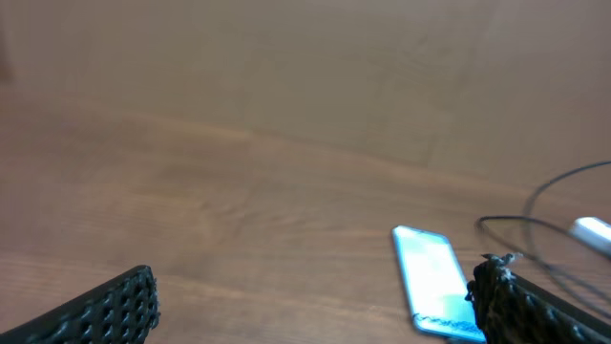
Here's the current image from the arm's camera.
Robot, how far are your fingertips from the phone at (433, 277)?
31.1 cm
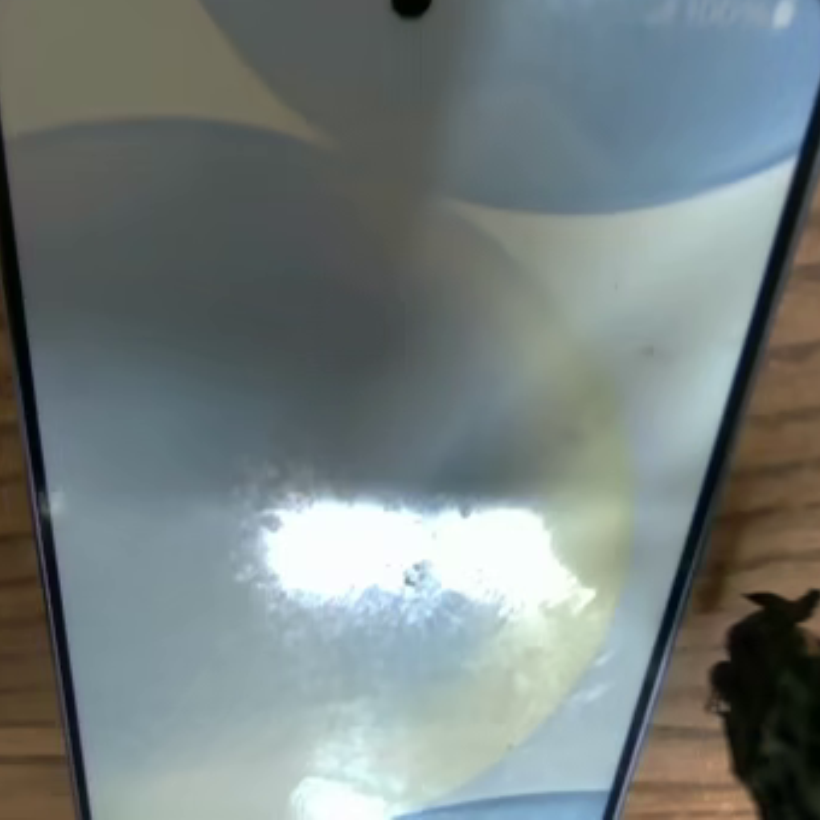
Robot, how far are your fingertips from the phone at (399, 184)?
5.8 cm
